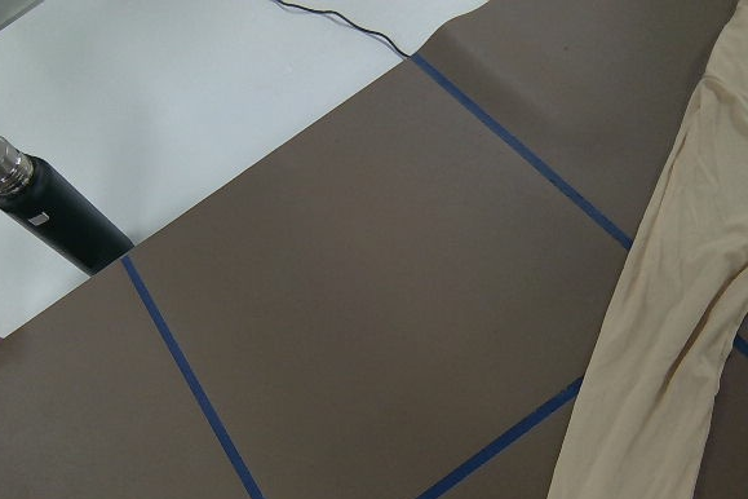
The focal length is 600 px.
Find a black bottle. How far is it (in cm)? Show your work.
Pixel: (29, 190)
Edge pixels: (25, 226), (67, 181)
Apparent size = sqrt((67 - 25)^2 + (226 - 181)^2) = 62 px
True size: about 6.8 cm
Depth = focal length * true size / apparent size = 600 * 6.8 / 62 = 65.8 cm
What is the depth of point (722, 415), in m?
0.471
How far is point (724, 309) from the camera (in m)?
0.498
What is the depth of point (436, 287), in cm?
57.0
